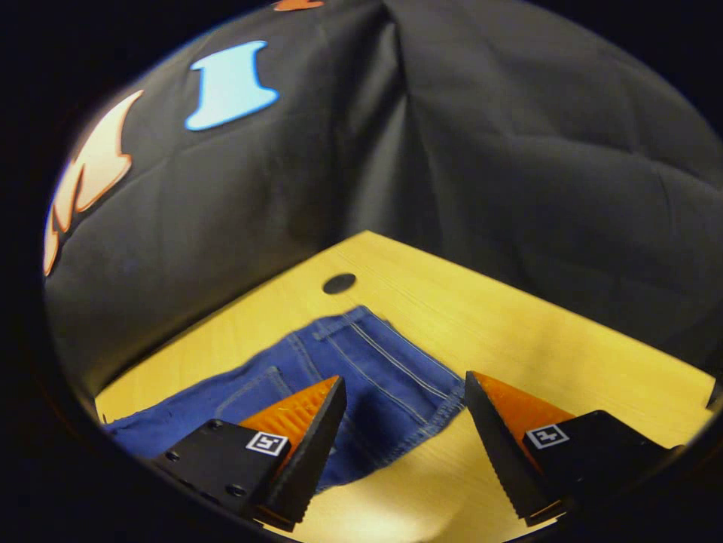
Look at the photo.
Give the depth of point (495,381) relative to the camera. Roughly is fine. Maybe 11cm.
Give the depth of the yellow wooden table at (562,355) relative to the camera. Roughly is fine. Maybe 15cm.
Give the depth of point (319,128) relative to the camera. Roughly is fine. Maybe 41cm.
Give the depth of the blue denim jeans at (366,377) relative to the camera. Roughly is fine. Maybe 20cm.
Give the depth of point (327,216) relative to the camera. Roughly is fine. Maybe 51cm.
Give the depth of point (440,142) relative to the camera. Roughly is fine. Maybe 56cm.
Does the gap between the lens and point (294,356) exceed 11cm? yes
